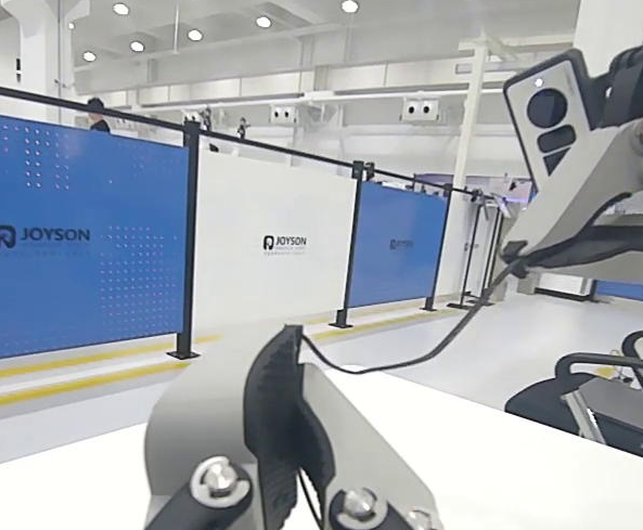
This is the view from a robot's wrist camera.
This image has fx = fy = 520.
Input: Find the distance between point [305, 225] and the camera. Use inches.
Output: 126.4 inches.
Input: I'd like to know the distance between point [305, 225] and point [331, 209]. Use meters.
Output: 0.241 meters.
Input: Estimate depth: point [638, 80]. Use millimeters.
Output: 219 millimeters.
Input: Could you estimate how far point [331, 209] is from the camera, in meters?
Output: 3.360 meters.
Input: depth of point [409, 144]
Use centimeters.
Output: 635.7 centimeters.
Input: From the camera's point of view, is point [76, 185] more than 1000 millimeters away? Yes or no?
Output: Yes.
